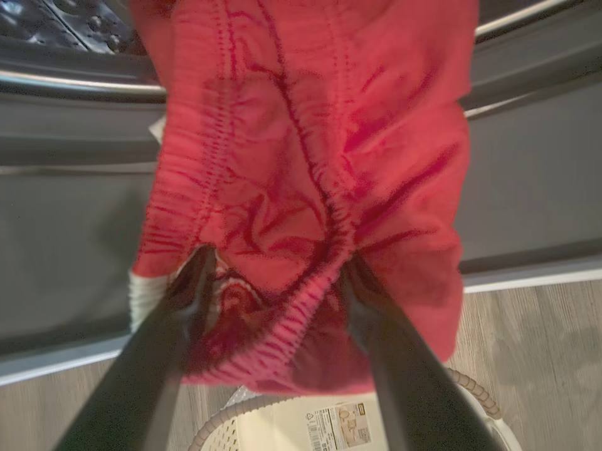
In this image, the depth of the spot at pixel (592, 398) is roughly 46.5 centimeters.
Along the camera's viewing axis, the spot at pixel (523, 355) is 46.2 centimeters out.
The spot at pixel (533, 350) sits 46.5 centimeters from the camera.
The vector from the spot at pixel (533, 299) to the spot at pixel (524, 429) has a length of 18.8 centimeters.
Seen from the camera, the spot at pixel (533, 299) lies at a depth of 47.6 centimeters.
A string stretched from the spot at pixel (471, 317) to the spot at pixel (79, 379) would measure 57.6 centimeters.
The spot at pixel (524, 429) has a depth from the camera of 45.0 centimeters.
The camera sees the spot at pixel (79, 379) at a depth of 42.6 centimeters.
